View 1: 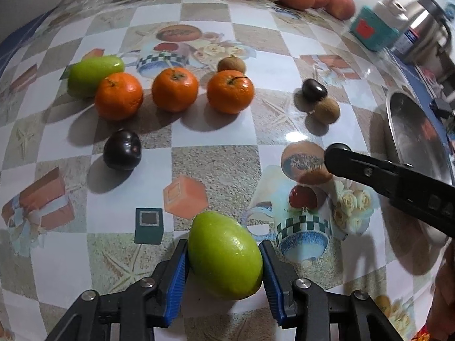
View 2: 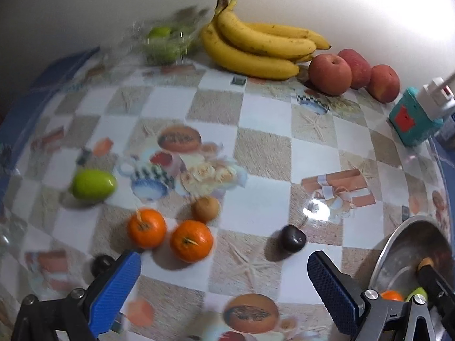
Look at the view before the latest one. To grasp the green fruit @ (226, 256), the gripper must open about 3.6 centimetres.
